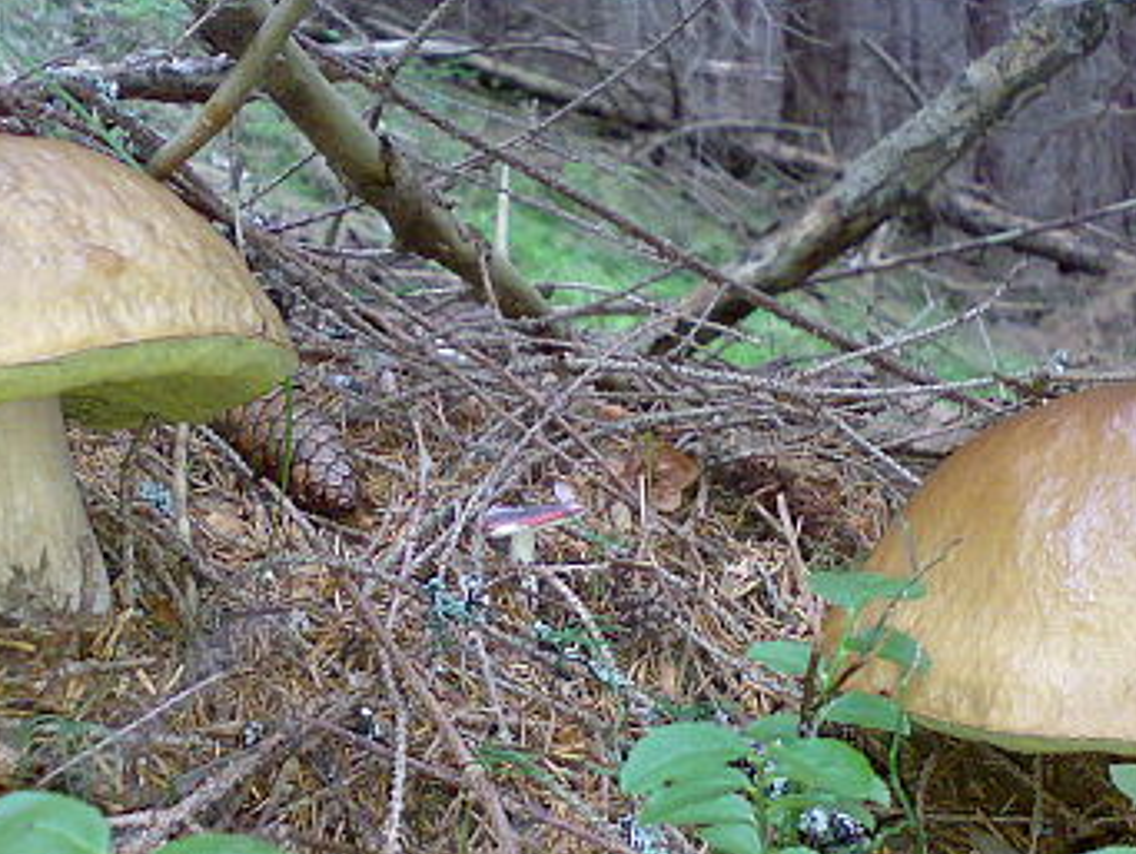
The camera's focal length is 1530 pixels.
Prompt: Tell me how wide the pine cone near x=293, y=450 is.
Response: 0.029 m

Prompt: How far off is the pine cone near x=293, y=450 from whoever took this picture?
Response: 0.520 m

